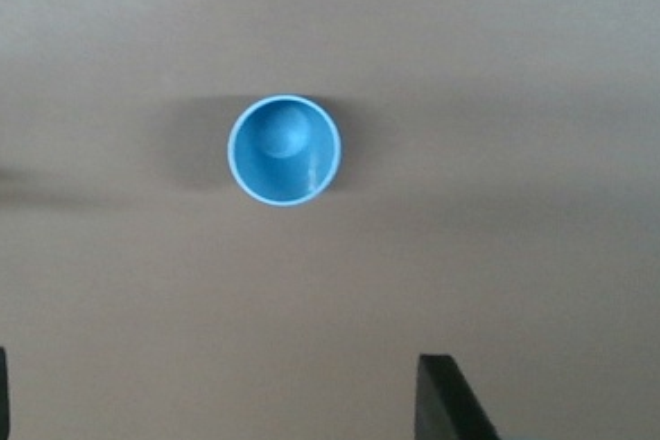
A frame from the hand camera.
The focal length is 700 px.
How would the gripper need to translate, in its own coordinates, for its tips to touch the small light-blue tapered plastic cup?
right 3.3 cm / up 0.9 cm / forward 43.3 cm
